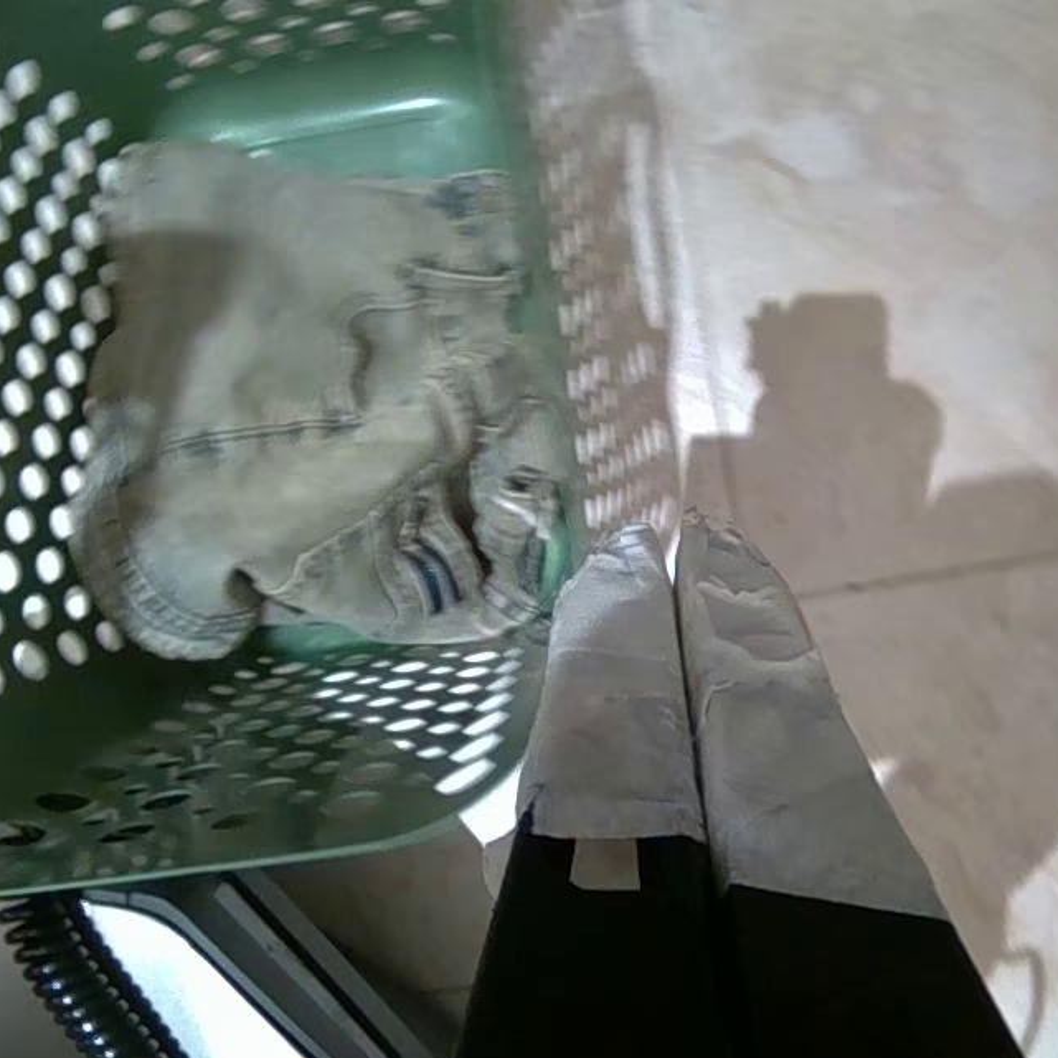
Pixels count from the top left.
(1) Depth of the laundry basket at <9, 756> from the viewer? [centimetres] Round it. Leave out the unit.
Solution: 39
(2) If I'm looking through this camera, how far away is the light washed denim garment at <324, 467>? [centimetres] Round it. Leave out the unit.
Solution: 49
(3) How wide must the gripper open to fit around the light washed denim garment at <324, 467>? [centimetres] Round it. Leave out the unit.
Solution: 23
